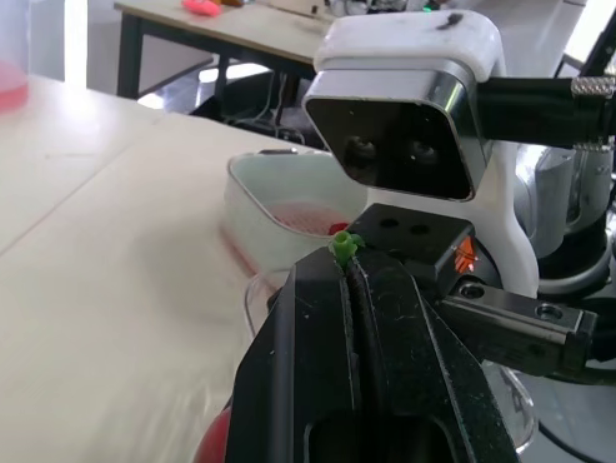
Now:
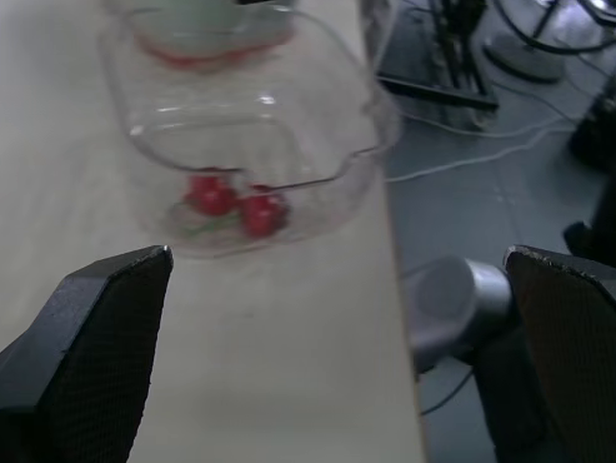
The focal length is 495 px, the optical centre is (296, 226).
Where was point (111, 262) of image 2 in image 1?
on the gripper
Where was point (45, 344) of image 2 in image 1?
on the gripper
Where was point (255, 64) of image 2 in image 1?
hidden
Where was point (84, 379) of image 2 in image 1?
on the gripper
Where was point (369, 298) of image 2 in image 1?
out of view
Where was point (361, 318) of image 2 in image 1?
out of view
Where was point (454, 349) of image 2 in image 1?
out of view
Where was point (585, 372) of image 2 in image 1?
on the gripper
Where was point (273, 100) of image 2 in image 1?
hidden
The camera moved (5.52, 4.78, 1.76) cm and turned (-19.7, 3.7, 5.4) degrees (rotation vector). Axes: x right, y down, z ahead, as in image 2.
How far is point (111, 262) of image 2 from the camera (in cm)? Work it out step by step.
In image 1: it moves with the camera, so can't triangulate
Depth by eye ≈ 8.3 cm
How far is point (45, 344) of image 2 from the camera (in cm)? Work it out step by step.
In image 1: it moves with the camera, so can't triangulate
Depth by eye ≈ 6.2 cm
